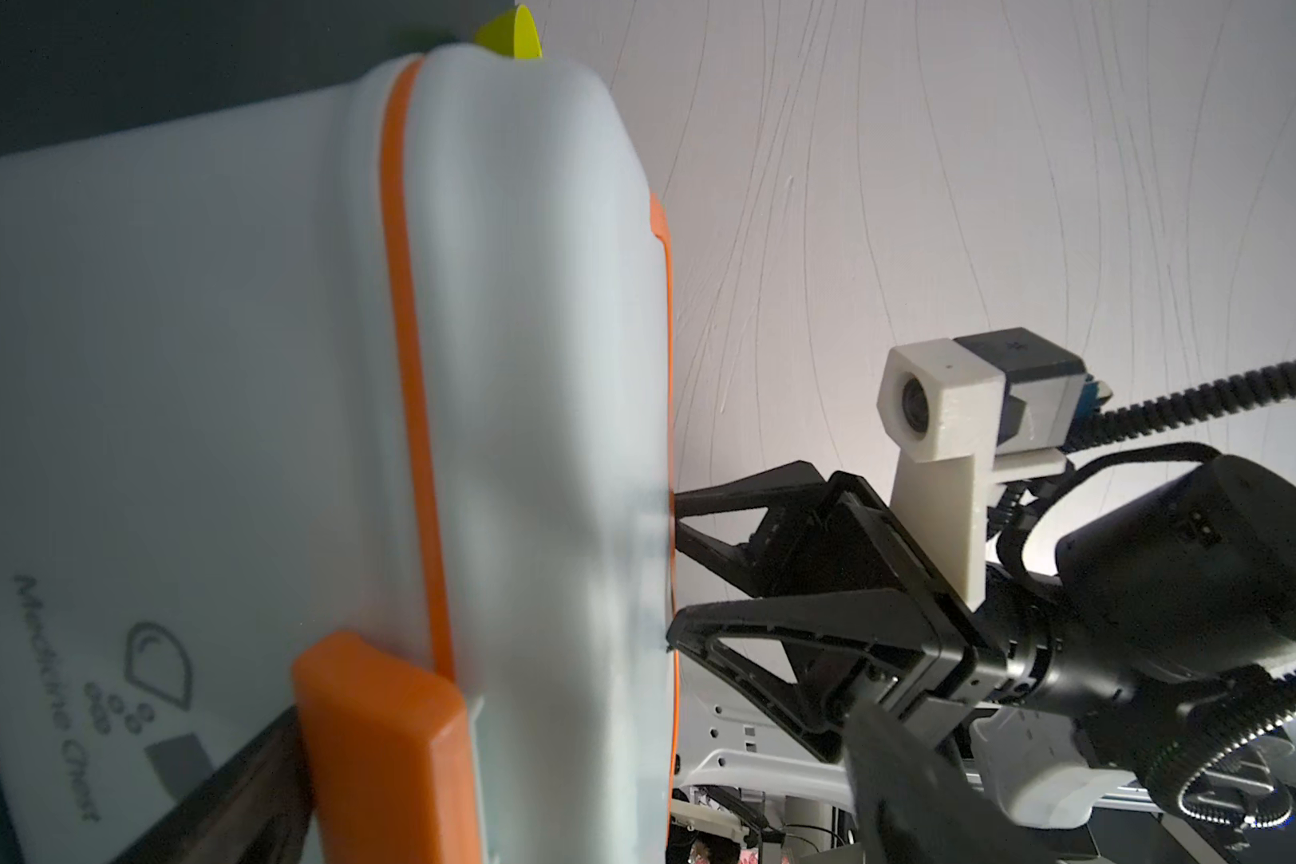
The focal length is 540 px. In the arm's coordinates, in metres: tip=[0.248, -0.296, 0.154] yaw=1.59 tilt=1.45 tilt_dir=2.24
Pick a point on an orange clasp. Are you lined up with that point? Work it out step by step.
Orange clasp: at (385, 765)
Going straight down, the gripper lands at: (162, 715)
Gap right in the image: about -0.020 m (measured in the arm's xy plane; from this camera angle, the point appears right of the landing spot)
Gap up in the image: about 0.001 m
Image right, in the arm's axes = (cos(yaw), sin(yaw)) = (cos(1.59), sin(1.59)) = (-0.019, 1.000)
Image up, in the arm's axes = (-sin(yaw), cos(yaw)) = (-1.000, -0.019)
Move = gap right * image right + gap up * image up = -0.020 * (-0.019, 1.000) + 0.001 * (-1.000, -0.019) = (-0.001, -0.020) m
Goal = tip + move = (0.248, -0.296) + (-0.001, -0.020) = (0.247, -0.316) m
Length of the move = sqrt((-0.001)^2 + (-0.020)^2) = 0.02002 m
Lined up (within 0.02 m)? 0.02002 >= 0.02, so no
